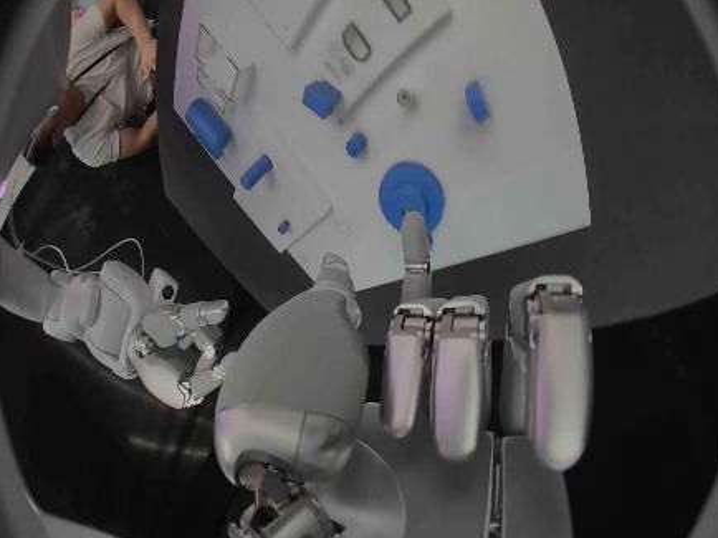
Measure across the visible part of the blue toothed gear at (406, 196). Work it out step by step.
True size ≈ 5.3 cm
Endpoints: (379, 196), (444, 196)
Size in the image = 444 - 379 = 65 px
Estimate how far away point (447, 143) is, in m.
0.14
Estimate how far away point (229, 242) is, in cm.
41.8
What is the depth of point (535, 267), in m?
0.17
